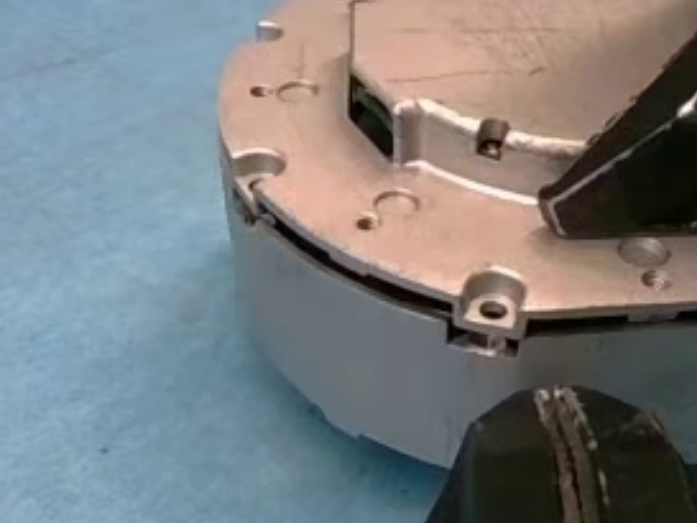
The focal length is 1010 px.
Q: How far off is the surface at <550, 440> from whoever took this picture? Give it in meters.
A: 0.082 m from the camera.
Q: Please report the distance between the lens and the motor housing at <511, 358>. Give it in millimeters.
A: Roughly 103 mm from the viewpoint.
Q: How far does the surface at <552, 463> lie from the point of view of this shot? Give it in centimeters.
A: The depth is 7.8 cm.
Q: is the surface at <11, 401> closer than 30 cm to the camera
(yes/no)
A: Yes
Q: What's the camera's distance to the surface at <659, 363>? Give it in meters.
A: Approximately 0.104 m.
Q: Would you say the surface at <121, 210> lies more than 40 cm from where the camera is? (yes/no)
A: No
